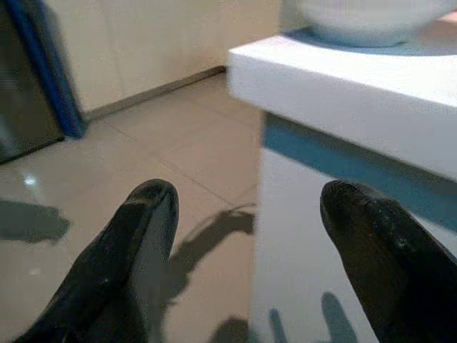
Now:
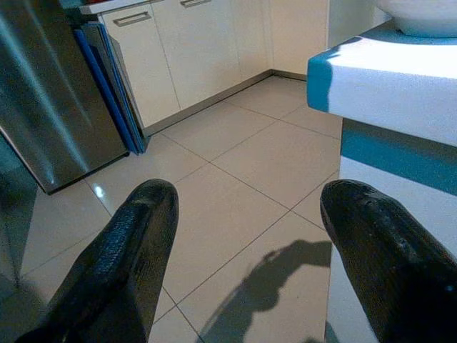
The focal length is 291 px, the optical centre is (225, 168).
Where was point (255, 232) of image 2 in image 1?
[196, 225]
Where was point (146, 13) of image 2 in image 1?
out of view
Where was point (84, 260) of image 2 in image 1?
on the gripper
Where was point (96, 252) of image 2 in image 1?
on the gripper
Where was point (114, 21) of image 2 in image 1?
out of view
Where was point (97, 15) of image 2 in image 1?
out of view
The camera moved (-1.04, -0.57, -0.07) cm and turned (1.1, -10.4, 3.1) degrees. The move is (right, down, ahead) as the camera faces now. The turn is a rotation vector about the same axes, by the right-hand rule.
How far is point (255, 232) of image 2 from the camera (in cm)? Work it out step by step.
Same point in image 1: (196, 225)
Lens distortion: small
With the camera's turn undone = (196, 225) rotated by (-1.1, 10.4, -3.1) degrees = (252, 231)
Shift in x = 252 - 255 = -3 px, too small to triangulate
Depth by eye: about 108.8 cm
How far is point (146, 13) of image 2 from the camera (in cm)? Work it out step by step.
Same point in image 1: out of view, so can't triangulate
Depth by eye: about 153.7 cm
